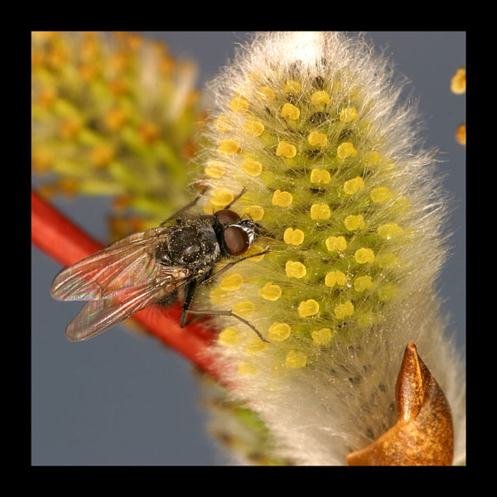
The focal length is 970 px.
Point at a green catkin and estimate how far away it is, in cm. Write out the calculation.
Position in the image: (325, 241)
Edges: (305, 32), (341, 463)
Apparent size = √((341 - 305)² + (463 - 32)²) = 433 px
True size ≈ 1.5 cm
Depth = focal length × true size / apparent size = 970 × 1.5 / 433 = 3.4 cm
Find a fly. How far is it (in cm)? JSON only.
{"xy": [154, 270], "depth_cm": 3.6}
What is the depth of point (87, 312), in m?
0.035
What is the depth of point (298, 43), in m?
0.034
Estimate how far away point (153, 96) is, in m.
0.047
